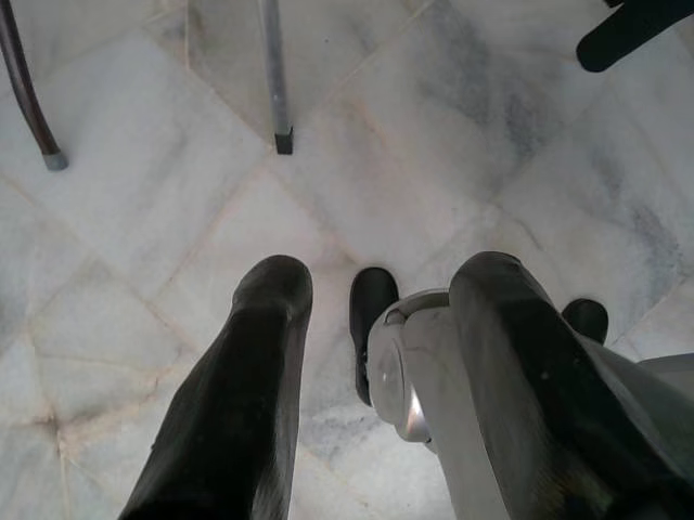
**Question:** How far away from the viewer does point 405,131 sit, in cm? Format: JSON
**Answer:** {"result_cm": 62.2}

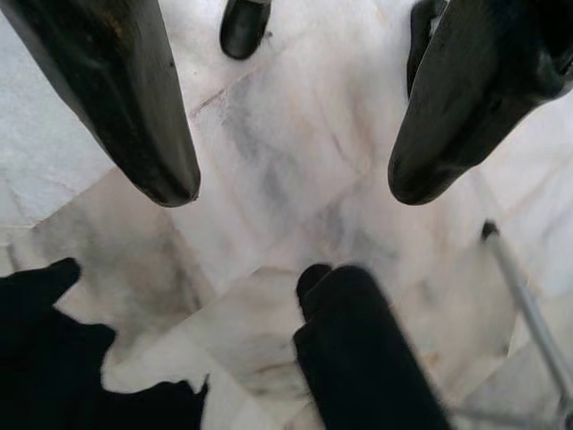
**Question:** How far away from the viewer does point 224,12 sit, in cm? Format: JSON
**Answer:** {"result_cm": 59.3}

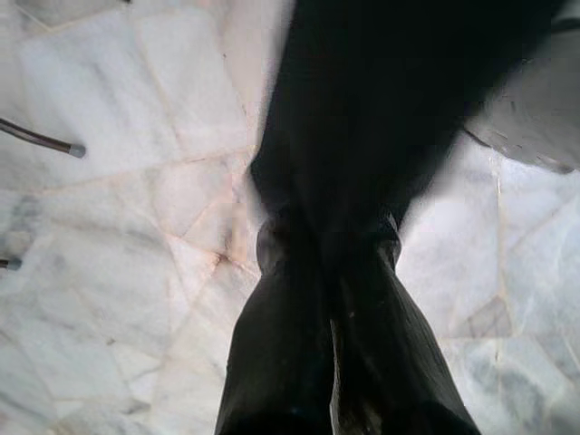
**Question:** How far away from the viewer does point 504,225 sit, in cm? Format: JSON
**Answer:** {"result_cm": 71.1}

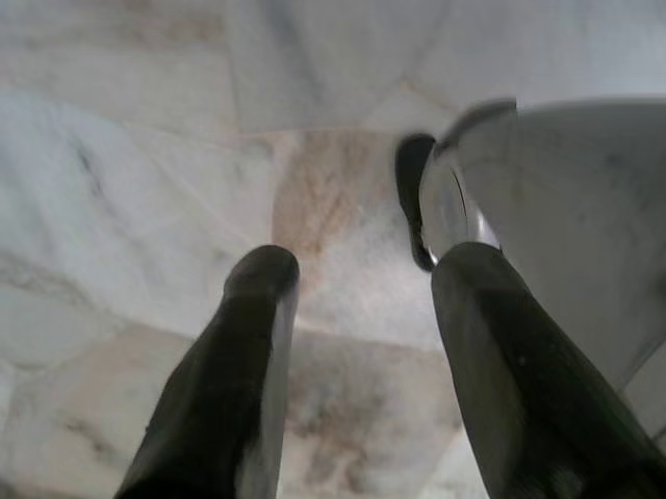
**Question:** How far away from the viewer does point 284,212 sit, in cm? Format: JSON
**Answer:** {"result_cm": 60.1}

